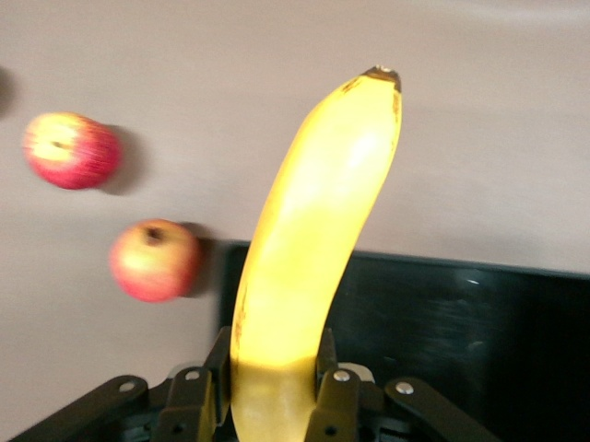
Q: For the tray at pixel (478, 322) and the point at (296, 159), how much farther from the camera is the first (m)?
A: 0.245 meters
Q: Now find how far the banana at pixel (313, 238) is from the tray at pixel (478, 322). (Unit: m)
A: 0.320 meters
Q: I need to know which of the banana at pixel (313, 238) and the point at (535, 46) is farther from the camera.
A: the point at (535, 46)
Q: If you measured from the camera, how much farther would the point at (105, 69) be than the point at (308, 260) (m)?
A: 0.257 meters
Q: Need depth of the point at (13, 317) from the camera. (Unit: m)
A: 0.393 meters
